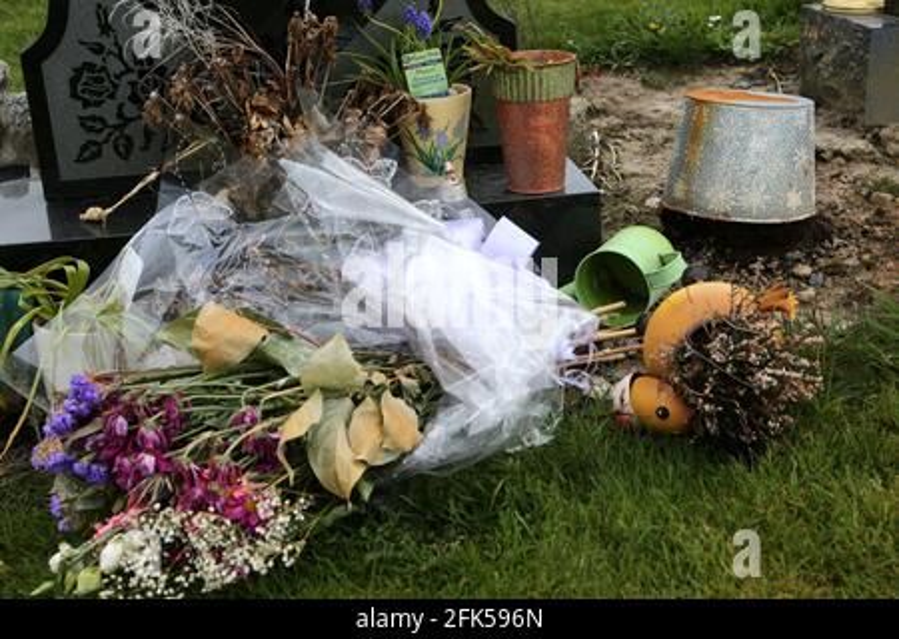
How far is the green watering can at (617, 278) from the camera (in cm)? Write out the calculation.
Edges: (588, 308), (664, 235)
True span ≈ 30.4 cm
Apparent span = √((664 − 588)² + (308 − 235)²) = 105 px
Focal length ≈ 1220 px
Distance from the camera = focal length × true span ÷ apparent span = 1220 × 30.4 ÷ 105 = 353.2 cm
